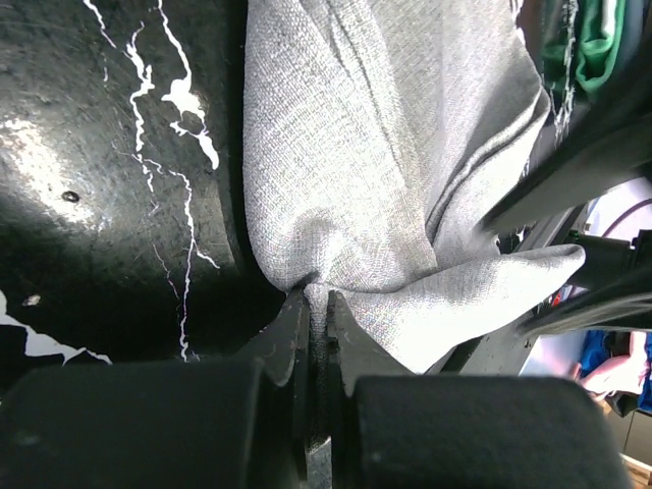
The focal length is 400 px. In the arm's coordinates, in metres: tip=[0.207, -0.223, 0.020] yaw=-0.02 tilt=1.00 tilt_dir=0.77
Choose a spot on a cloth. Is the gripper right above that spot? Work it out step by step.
Cloth: pixel (394, 114)
Spot straight below the gripper: (298, 291)
Offset right in the picture ≈ 0.050 m
Offset up in the picture ≈ 0.071 m
Picture right, in the arm's axes = (cos(yaw), sin(yaw)) = (cos(-0.02), sin(-0.02)) = (1.000, -0.020)
Picture up, in the arm's axes = (-sin(yaw), cos(yaw)) = (0.020, 1.000)
Move = offset right · picture right + offset up · picture up = 0.050 · (1.000, -0.020) + 0.071 · (0.020, 1.000) = (0.051, 0.070) m
New position = tip + move = (0.207, -0.223) + (0.051, 0.070) = (0.258, -0.153) m
Distance to move = √(0.051² + 0.070²) = 0.087 m
Lined up (within 0.02 m)? 0.087 ≥ 0.02, so no
